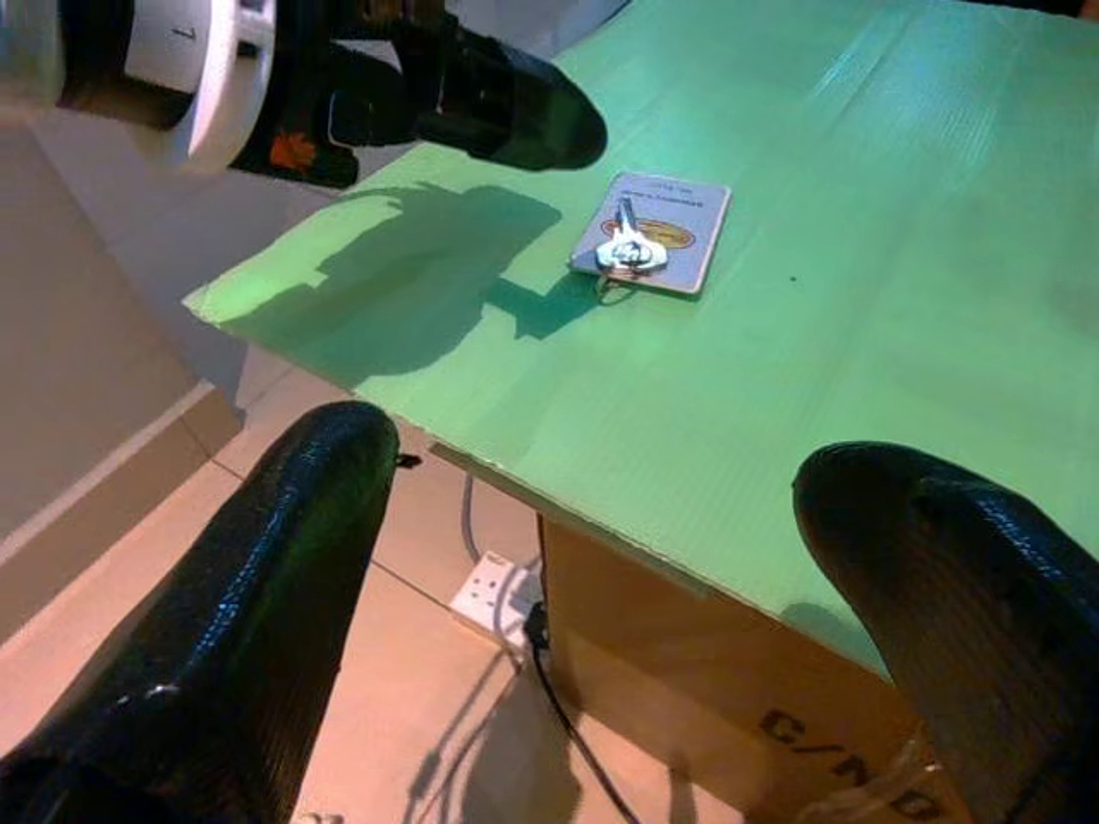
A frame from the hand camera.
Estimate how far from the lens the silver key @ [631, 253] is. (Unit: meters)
0.264 meters

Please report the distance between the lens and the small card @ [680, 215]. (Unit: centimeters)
28.5 centimeters

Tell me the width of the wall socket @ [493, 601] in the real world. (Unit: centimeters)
8.1 centimeters

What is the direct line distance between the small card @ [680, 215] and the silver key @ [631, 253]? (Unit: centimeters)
3.7 centimeters

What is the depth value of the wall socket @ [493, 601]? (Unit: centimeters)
78.7 centimeters

